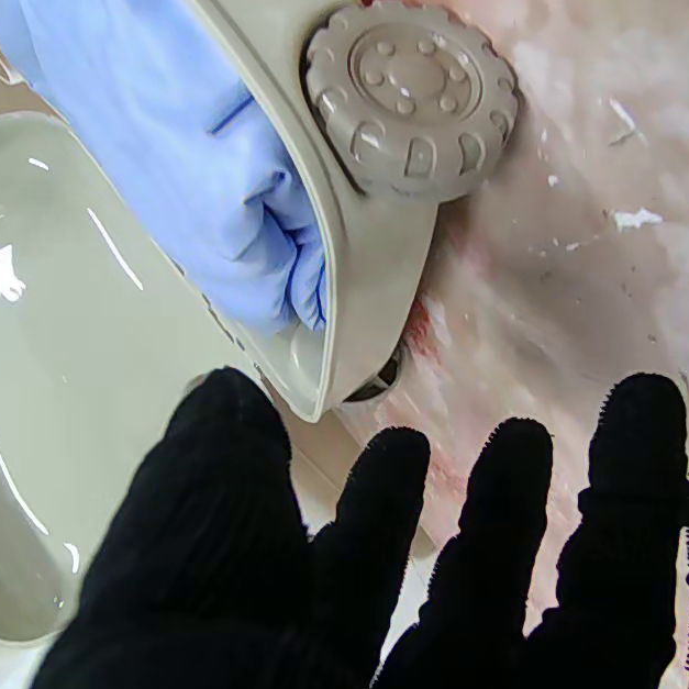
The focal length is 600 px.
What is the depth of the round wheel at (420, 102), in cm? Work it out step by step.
True span ≈ 5.7 cm
Edges: (304, 87), (518, 115)
Span in pixels = √((518 − 304)² + (115 − 87)²) = 216 px
Distance = focal length × true span ÷ span in pixels = 600 × 5.7 ÷ 216 = 15.8 cm
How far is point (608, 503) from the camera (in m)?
0.112
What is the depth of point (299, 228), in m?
0.229
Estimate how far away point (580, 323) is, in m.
0.199
